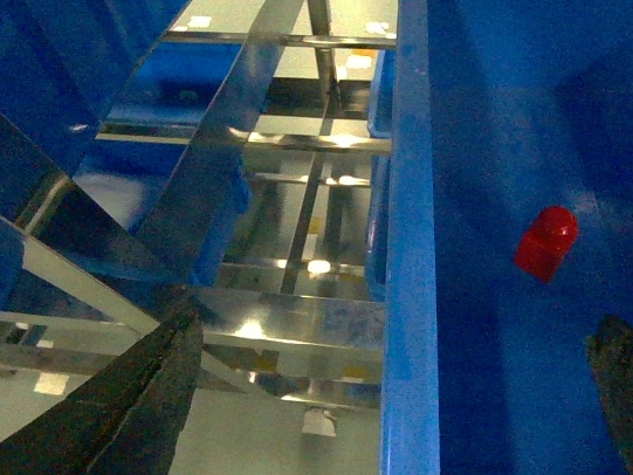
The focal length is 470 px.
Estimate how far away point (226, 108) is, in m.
0.486
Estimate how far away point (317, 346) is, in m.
0.350
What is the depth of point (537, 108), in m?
0.487
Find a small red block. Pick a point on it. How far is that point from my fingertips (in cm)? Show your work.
Where the fingertips would meet: at (395, 325), depth ~ 10.1 cm
Small red block: at (548, 242), depth ~ 33.2 cm
Forward = object depth - fingertip depth = 33.2 - 10.1 = 23.1 cm
Right of the fingertips ~ 12.9 cm
Down from the fingertips ~ -0.6 cm
Total distance = sqrt(forward**2 + right**2 + down**2) = sqrt(23.1**2 + 12.9**2 + (-0.6)**2) = 26.5 cm
